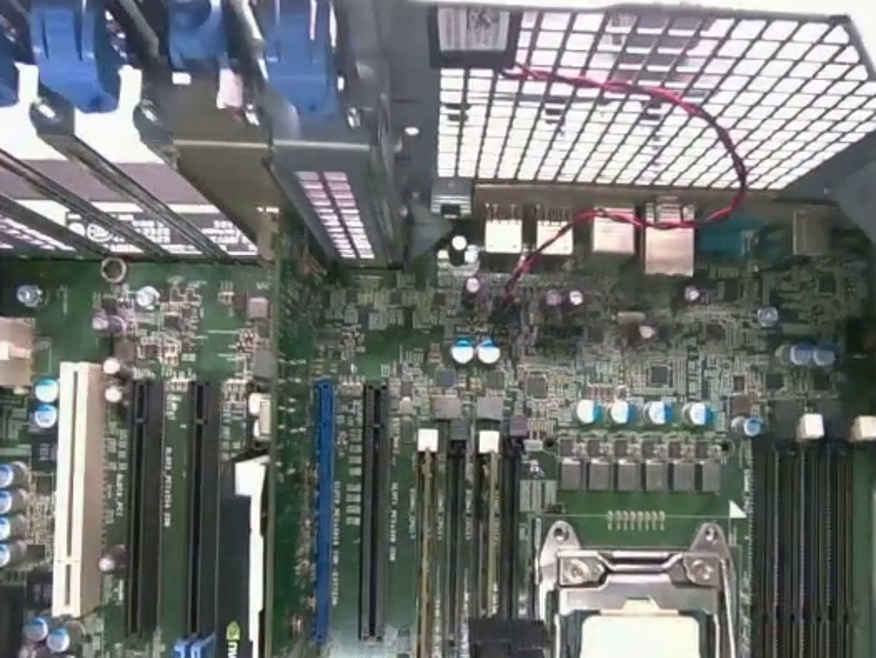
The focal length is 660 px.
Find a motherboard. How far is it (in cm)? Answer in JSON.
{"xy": [350, 463], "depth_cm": 23.9}
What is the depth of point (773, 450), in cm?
24.2
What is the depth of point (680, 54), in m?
0.124
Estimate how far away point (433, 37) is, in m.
0.106
